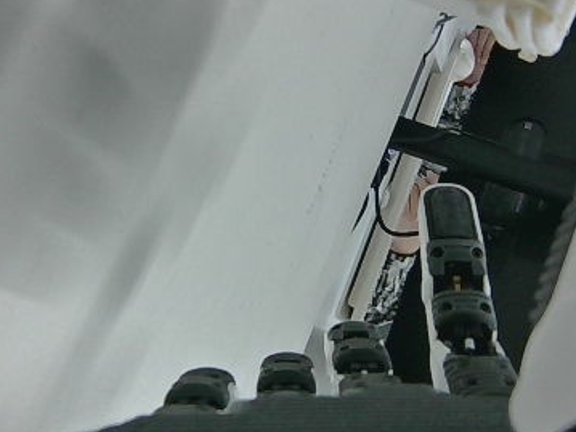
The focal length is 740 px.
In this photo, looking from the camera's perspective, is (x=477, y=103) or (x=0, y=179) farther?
(x=477, y=103)

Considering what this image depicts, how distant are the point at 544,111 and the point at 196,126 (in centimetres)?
63.1

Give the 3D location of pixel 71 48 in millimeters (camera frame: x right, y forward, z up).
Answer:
(-49, 169, 38)

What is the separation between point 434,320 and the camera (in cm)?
21.6

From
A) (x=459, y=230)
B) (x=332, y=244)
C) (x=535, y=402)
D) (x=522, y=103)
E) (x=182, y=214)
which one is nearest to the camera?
(x=535, y=402)

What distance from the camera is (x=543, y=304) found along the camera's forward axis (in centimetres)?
8.4

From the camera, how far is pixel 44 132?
0.172 m

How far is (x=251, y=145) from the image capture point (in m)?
0.304

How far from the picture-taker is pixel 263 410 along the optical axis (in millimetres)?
97

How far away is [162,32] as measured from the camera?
8.08 inches

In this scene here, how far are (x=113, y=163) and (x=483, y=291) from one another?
0.370 feet

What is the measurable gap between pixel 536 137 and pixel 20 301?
0.692 meters

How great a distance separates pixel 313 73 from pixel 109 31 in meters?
0.178

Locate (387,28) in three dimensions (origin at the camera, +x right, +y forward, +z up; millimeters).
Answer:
(62, 459, 117)

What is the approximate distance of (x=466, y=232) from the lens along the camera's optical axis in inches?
8.88

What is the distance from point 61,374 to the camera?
0.222 meters

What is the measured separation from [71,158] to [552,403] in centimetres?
13.9

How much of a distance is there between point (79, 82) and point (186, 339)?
0.161 meters

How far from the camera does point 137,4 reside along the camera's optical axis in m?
0.188

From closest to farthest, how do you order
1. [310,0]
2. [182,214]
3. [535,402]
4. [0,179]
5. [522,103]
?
[535,402] → [0,179] → [182,214] → [310,0] → [522,103]

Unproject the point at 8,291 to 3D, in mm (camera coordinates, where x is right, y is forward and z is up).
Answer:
(-67, 182, -18)

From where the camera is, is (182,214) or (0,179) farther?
(182,214)

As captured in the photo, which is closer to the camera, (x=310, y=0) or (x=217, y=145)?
(x=217, y=145)
